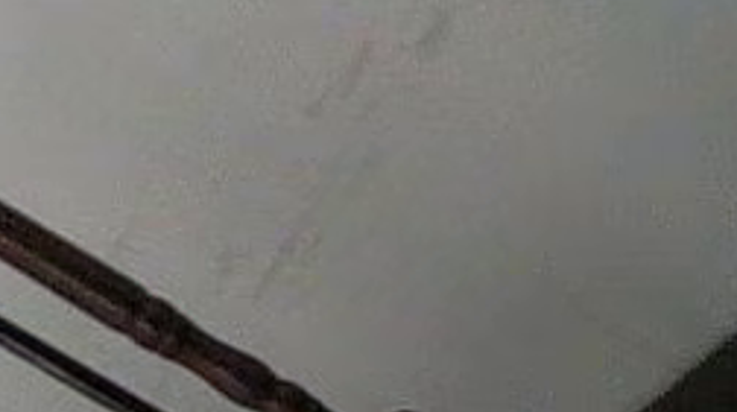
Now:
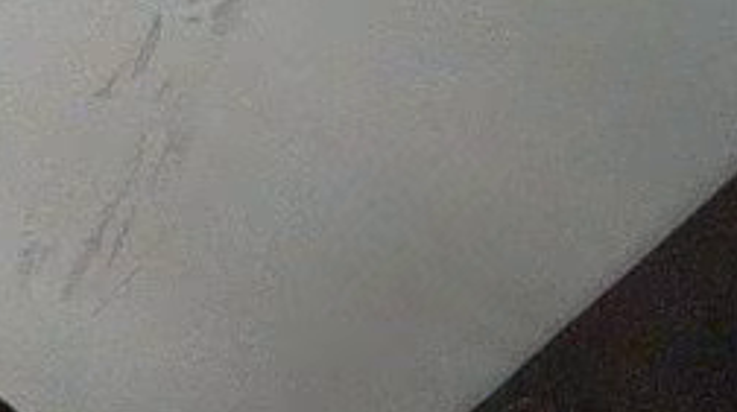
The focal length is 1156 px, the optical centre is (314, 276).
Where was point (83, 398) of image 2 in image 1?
hidden
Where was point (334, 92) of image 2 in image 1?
[525, 113]
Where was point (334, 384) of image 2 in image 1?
[500, 387]
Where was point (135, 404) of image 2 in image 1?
hidden
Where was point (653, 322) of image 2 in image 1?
out of view
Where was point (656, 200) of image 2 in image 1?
out of view
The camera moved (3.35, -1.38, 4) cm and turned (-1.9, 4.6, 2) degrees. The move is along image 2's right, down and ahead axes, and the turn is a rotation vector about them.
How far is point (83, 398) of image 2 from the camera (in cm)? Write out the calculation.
Match in image 1: hidden, so can't triangulate
Depth ≈ 49.7 cm
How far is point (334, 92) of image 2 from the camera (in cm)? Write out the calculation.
Match in image 1: (525, 113)
Lens distortion: small
With the camera's turn undone = (525, 113) rotated by (1.9, -4.6, -2) degrees = (425, 70)
Disparity in x = 425 - 334 = 91 px
Pixels from centre = 425 - 314 = 111 px
Depth = (focal length * move right - pixels from centre * move ahead) / disparity = (1156 * 3.35 - 111 * 4) / 91 = (3872.6 - 444) / 91 = 3428.6 / 91 = 37.7 cm
